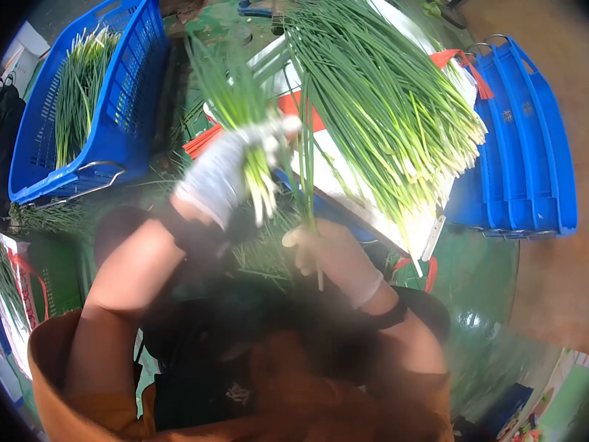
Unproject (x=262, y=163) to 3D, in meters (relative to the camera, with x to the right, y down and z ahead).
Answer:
(-0.035, -0.062, 0.238)

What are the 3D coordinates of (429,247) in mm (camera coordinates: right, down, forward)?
(224, 44, 328)

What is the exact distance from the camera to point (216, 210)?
21.2 centimetres

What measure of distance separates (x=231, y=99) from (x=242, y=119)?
3.6 centimetres

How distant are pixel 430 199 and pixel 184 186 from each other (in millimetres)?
383

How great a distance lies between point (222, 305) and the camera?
0.325 m

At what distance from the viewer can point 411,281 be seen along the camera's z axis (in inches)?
29.18

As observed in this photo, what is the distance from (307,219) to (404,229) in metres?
0.182

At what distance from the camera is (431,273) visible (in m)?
0.756

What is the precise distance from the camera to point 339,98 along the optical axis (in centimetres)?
34.4

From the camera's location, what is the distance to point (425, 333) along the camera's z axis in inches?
9.31

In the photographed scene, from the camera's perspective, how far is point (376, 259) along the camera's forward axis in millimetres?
702

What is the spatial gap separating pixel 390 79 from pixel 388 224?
259mm

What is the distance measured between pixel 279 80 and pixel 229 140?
23.6cm

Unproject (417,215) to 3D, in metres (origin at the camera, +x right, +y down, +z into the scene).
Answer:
(0.217, -0.010, 0.359)

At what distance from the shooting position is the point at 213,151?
0.205 meters

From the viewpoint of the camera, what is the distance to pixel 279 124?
0.232 m
